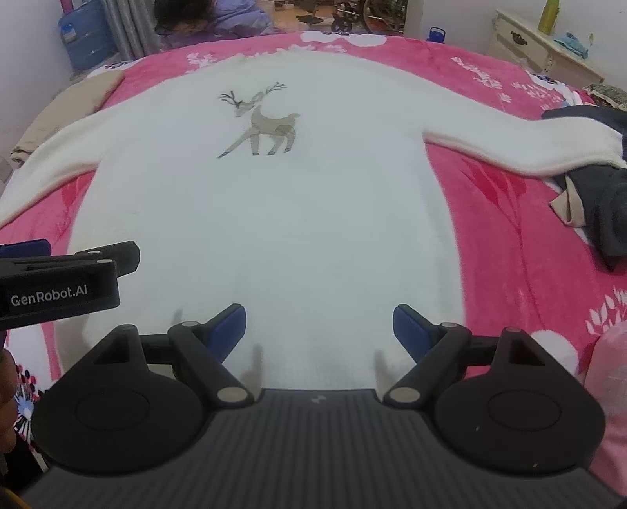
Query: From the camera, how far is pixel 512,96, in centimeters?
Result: 47.5 cm
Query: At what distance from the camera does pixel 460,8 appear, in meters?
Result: 1.061 m
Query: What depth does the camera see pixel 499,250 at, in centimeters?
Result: 27.7 cm
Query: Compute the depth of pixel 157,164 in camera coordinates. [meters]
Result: 0.345 m
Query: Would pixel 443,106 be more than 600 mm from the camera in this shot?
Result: no
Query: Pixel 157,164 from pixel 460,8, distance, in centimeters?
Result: 168.9 cm
